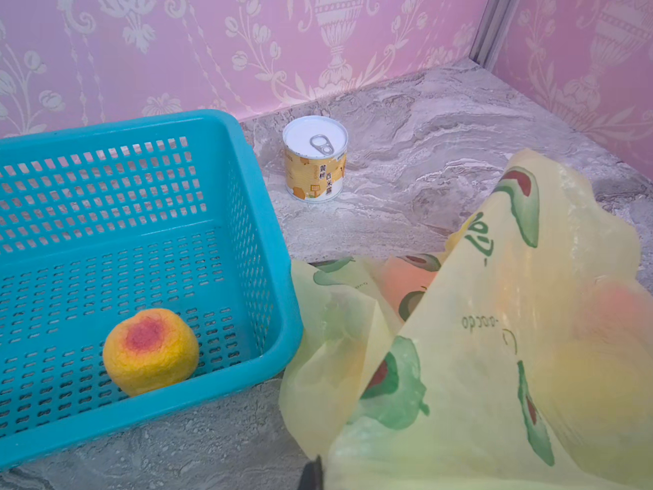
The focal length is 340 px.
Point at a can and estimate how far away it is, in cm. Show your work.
Position in the image: (315, 136)
Edges: (285, 159), (346, 159)
Size in the image = 346 - 285 = 61 px
Actual size ≈ 6.8 cm
Depth = focal length * actual size / size in the image = 340 * 6.8 / 61 = 37.9 cm
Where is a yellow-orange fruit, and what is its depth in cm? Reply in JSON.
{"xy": [152, 342], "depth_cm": 24.6}
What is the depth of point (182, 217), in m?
0.376
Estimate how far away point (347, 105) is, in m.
0.536
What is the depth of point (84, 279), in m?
0.339
